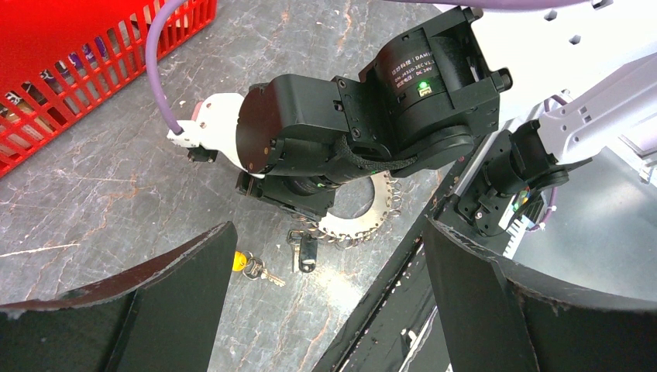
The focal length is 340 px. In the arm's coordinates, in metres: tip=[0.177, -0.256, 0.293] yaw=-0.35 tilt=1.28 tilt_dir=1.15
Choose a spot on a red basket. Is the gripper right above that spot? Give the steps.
Red basket: pixel (71, 40)
Spot straight below the gripper: (273, 289)
Gap right in the picture ≈ -0.215 m
Gap up in the picture ≈ 0.206 m
Picture right, in the arm's axes = (cos(yaw), sin(yaw)) = (cos(-0.35), sin(-0.35)) = (0.939, -0.343)
Picture up, in the arm's axes = (-sin(yaw), cos(yaw)) = (0.343, 0.939)
Move = gap right × picture right + gap up × picture up = -0.215 × (0.939, -0.343) + 0.206 × (0.343, 0.939) = (-0.131, 0.267) m
Goal = tip + move = (0.177, -0.256) + (-0.131, 0.267) = (0.046, 0.011) m
Distance to move = √((-0.131)² + 0.267²) = 0.297 m
Lined up (within 0.02 m)? 0.297 ≥ 0.02, so no
